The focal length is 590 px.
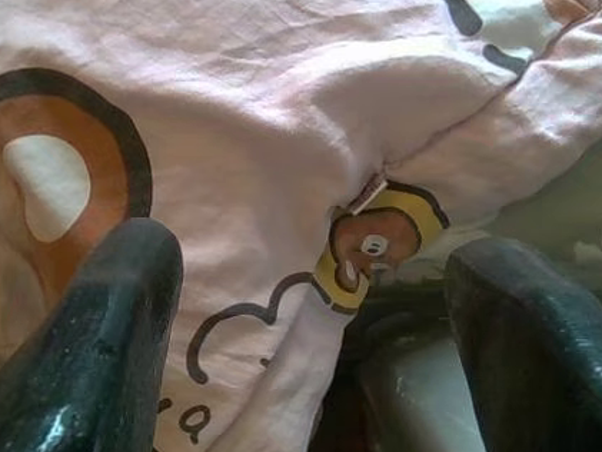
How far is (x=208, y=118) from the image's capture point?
0.673ft

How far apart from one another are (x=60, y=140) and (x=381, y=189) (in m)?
0.128

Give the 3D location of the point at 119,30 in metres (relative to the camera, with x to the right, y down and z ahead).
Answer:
(-0.068, -0.072, 0.209)

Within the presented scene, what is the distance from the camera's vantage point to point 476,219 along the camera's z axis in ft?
0.873

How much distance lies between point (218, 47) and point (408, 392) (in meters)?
0.168

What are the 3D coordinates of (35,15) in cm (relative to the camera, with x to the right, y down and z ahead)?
(-10.1, -8.0, 21.2)

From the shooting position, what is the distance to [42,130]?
0.209m

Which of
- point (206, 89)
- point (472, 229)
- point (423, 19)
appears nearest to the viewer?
point (206, 89)

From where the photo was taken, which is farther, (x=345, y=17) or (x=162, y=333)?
(x=345, y=17)

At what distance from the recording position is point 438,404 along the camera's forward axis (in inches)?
9.77

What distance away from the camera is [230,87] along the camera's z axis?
8.22 inches

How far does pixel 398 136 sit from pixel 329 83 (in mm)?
38

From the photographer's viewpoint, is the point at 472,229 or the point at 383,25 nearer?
the point at 383,25

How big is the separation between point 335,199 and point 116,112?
89 mm

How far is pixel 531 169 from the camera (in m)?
0.247

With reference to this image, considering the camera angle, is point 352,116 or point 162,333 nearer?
point 162,333

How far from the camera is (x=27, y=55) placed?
0.207 meters

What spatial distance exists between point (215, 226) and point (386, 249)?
87mm

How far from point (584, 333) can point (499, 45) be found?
0.206 metres

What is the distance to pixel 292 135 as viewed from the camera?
0.210 m

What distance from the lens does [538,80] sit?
244 mm

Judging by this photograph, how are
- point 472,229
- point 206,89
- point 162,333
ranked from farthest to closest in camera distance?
point 472,229, point 206,89, point 162,333

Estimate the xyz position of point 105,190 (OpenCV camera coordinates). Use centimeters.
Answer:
(-7.3, -1.3, 20.9)
